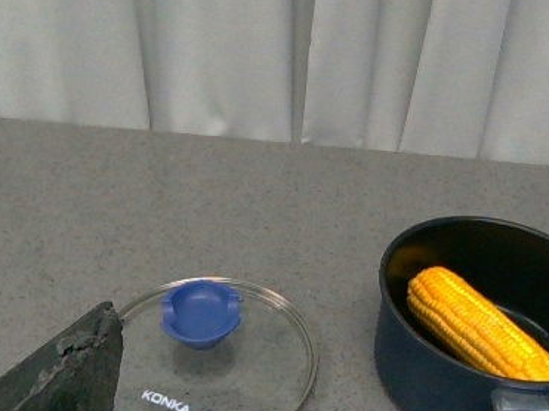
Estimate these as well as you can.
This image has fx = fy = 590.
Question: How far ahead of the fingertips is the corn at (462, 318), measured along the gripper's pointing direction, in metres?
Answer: The corn at (462, 318) is 0.249 metres ahead.

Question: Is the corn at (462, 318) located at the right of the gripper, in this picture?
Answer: yep

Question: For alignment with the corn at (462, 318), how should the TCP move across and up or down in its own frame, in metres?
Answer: The gripper should go 0.100 metres to the right and 0.207 metres down.

